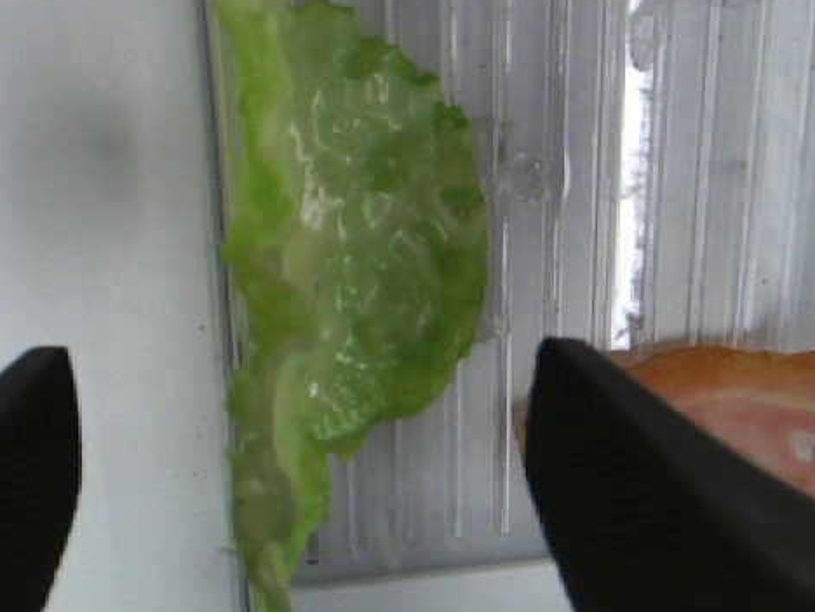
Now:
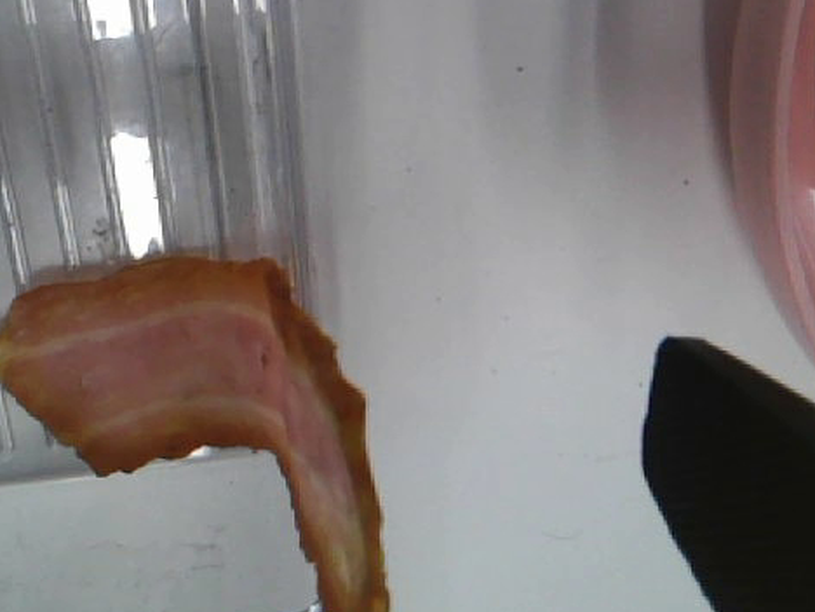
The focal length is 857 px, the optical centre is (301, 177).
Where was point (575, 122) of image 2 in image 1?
out of view
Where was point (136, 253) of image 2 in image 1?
[661, 341]
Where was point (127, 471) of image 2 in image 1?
hidden
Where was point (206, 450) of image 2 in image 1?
hidden
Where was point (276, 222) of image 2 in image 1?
[792, 314]
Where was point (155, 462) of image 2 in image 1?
hidden
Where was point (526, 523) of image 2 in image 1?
out of view
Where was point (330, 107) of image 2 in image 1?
out of view
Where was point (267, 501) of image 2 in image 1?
hidden
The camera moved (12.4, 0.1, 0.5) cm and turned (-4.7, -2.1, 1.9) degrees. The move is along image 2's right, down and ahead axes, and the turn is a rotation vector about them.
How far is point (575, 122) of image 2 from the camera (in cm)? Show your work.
Match in image 1: out of view, so can't triangulate
Depth ≈ 18.7 cm
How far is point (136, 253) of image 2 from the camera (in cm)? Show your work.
Match in image 1: (661, 341)
Lens distortion: small
Without the rotation = (661, 341) rotated by (4.7, 2.1, -1.9) degrees = (698, 259)
Shift in x = 698 - 136 = 562 px
Pixels from centre = 698 - 301 = 397 px
Depth = (focal length * move right - pixels from centre * move ahead) / shift = (857 * 12.4 - 397 * 0.5) / 562 = (10626.8 - 198.5) / 562 = 10428.3 / 562 = 18.6 cm
